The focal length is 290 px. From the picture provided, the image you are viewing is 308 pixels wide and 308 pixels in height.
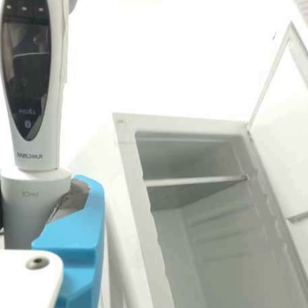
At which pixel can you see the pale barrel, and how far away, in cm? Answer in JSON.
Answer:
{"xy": [34, 200], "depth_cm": 10.7}

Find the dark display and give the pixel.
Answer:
[28, 72]

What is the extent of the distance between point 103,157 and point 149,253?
0.586 ft

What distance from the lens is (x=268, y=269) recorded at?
57.5 cm

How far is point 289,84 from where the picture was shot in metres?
0.388

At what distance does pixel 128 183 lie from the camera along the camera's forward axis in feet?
1.430

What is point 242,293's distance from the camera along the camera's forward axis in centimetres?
62.2

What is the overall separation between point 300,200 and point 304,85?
0.185 meters

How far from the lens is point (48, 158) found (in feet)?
0.362

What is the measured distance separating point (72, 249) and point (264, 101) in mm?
470

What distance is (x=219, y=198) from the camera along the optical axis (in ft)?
2.187

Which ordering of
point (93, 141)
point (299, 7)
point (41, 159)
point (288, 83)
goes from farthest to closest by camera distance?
point (93, 141) > point (288, 83) > point (299, 7) > point (41, 159)

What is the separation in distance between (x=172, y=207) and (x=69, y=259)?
67.0 cm

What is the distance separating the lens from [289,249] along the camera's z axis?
0.542 metres

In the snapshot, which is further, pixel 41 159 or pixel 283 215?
pixel 283 215

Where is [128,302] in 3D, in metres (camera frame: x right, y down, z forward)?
(-0.039, 0.222, 0.438)

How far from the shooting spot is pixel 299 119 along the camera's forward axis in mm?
389

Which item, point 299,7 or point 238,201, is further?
point 238,201

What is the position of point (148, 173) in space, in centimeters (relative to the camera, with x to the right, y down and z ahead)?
(-1.1, 4.4, 65.2)
